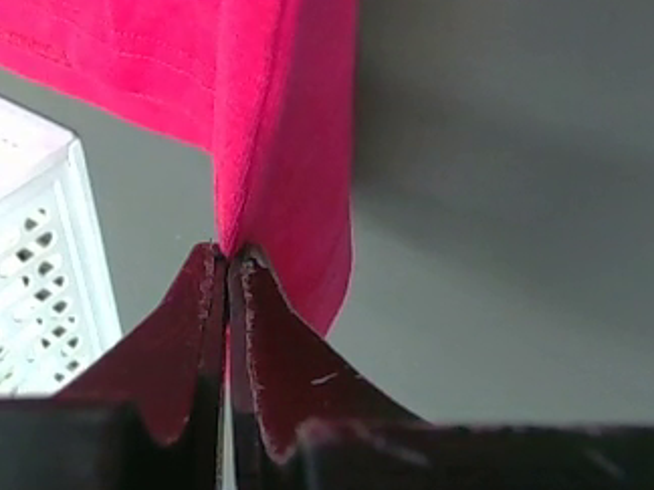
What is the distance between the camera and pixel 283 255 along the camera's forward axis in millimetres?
171

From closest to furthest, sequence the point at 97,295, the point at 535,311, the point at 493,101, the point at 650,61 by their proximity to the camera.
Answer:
the point at 650,61, the point at 493,101, the point at 535,311, the point at 97,295

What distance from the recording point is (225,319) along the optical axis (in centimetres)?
10.9

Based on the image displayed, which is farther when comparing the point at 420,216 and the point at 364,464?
the point at 420,216

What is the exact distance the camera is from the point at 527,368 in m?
0.222

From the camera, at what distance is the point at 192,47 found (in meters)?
0.222

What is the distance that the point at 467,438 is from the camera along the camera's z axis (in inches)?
1.39

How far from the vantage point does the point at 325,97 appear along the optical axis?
0.569 ft

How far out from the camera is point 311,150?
173 mm

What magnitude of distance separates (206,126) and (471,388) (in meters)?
0.110

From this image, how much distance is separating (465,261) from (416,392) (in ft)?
0.203

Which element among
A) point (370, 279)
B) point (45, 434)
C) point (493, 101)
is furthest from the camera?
point (370, 279)

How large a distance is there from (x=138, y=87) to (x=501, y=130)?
120 millimetres

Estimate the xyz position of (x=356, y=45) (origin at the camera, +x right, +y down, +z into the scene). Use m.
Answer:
(0.007, -0.049, 0.191)

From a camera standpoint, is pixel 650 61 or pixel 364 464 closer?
pixel 364 464

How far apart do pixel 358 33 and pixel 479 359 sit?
0.326ft

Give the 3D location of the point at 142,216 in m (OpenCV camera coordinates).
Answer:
(-0.071, -0.011, 0.299)

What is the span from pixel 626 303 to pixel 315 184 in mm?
76

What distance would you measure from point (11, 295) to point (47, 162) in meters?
0.056

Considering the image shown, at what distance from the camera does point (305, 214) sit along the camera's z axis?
179mm

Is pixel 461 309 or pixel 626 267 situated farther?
pixel 461 309

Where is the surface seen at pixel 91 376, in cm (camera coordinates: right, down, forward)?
(-2.6, 1.5, 8.6)

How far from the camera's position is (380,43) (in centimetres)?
18.7
